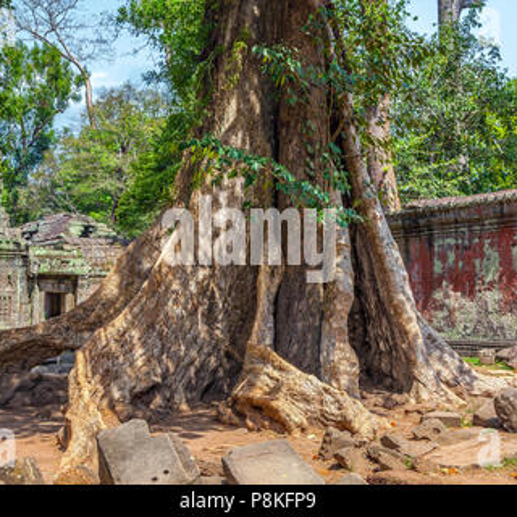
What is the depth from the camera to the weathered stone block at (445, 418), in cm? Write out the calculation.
Opposite edges: (421, 417), (464, 420)
Real size across the view ≈ 34.4 cm
Apparent size = √((464 − 421)² + (420 − 417)²) = 43 px
Focal length ≈ 580 px
Distance from the camera = focal length × real size ÷ apparent size = 580 × 34.4 ÷ 43 = 464.0 cm
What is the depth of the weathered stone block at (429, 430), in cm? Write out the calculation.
Opposite edges: (411, 431), (447, 431)
Real size across the view ≈ 25.4 cm
Apparent size = 447 − 411 = 36 px
Distance from the camera = focal length × real size ÷ apparent size = 580 × 25.4 ÷ 36 = 409.2 cm
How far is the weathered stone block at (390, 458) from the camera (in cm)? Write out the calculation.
Opposite edges: (366, 449), (409, 467)
Real size across the view ≈ 28.2 cm
Apparent size = √((409 − 366)² + (467 − 449)²) = 47 px
Distance from the camera = focal length × real size ÷ apparent size = 580 × 28.2 ÷ 47 = 348.0 cm
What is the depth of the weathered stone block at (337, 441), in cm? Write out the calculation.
Opposite edges: (320, 443), (356, 443)
Real size across the view ≈ 23.2 cm
Apparent size = 356 − 320 = 36 px
Distance from the camera = focal length × real size ÷ apparent size = 580 × 23.2 ÷ 36 = 373.8 cm
